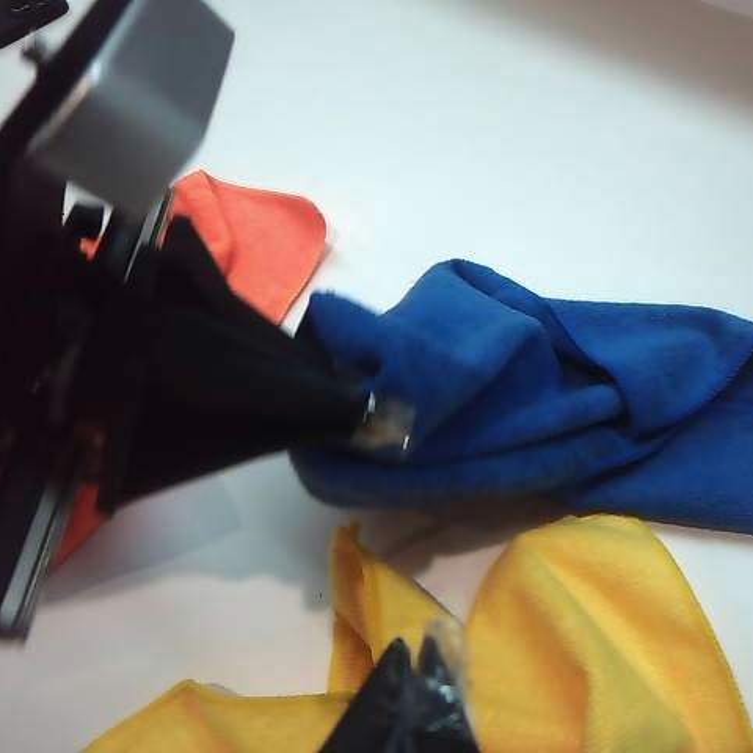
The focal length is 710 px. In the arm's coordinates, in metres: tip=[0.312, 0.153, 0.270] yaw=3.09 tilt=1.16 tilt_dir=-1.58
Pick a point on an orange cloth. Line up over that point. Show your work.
Orange cloth: at (264, 236)
Spot straight below the gripper: below the image
Gap right in the image ≈ -0.161 m
Gap up in the image ≈ 0.304 m
Image right, in the arm's axes = (cos(yaw), sin(yaw)) = (cos(3.09), sin(3.09)) = (-0.999, 0.052)
Image up, in the arm's axes = (-sin(yaw), cos(yaw)) = (-0.052, -0.999)
Move = gap right · image right + gap up · image up = -0.161 · (-0.999, 0.052) + 0.304 · (-0.052, -0.999) = (0.145, -0.312) m
Target = tip + move = (0.312, 0.153) + (0.145, -0.312) = (0.457, -0.159) m
Length of the move = √(0.145² + (-0.312)²) = 0.344 m
Already lined up (within 0.02 m)? 0.344 ≥ 0.02, so no
